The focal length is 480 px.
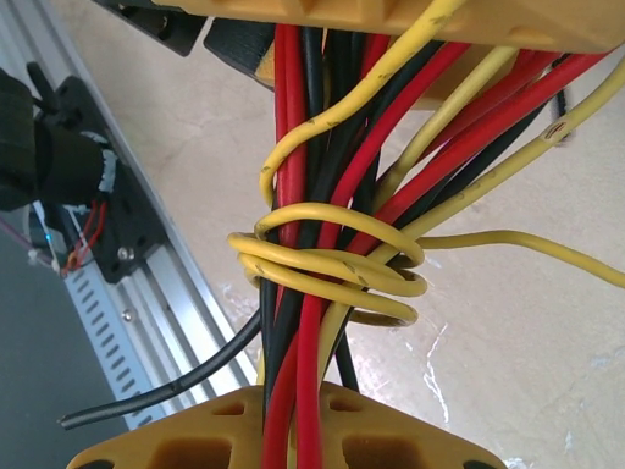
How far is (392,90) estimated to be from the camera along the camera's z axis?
0.078 m

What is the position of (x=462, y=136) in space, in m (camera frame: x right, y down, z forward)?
(0.025, -0.016, 0.082)

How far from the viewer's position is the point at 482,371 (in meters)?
0.277

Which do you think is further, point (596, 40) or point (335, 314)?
point (335, 314)

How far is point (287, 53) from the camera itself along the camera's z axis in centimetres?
7.9

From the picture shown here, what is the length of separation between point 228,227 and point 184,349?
101 millimetres

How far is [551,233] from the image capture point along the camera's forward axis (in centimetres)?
26.9

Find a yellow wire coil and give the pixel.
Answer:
(327, 269)

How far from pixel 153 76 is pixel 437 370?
1.062ft

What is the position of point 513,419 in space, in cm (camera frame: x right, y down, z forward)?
(11.0, 10.1, 26.9)

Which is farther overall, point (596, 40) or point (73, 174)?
point (73, 174)

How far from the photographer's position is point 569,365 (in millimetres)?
260

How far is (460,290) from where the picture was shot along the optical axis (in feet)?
0.938

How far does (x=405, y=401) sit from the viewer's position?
29.3 cm

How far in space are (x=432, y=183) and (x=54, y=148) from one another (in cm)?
34.7

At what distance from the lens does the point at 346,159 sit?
8.1cm

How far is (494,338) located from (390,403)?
7.4 centimetres

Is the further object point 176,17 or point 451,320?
point 451,320
